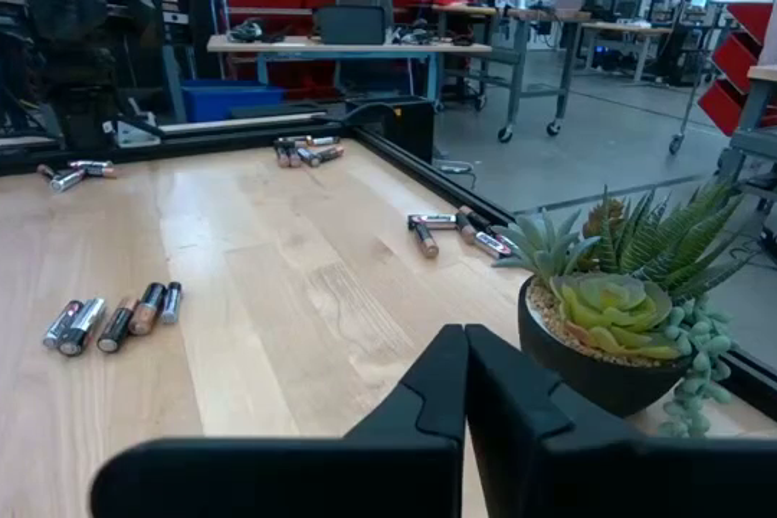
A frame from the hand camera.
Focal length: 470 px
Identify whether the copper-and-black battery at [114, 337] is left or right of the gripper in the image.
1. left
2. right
1
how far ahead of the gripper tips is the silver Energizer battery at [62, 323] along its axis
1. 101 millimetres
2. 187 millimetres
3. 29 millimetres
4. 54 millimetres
2
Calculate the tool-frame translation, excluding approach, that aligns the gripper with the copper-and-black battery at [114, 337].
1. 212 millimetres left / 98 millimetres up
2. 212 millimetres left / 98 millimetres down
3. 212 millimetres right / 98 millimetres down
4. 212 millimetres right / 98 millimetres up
2
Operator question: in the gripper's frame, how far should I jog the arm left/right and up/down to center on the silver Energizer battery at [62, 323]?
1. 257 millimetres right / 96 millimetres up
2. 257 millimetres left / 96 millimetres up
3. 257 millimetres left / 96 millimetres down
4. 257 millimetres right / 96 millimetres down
3
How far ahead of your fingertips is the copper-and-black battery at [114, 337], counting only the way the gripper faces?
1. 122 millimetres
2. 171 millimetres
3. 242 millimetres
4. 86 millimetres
2
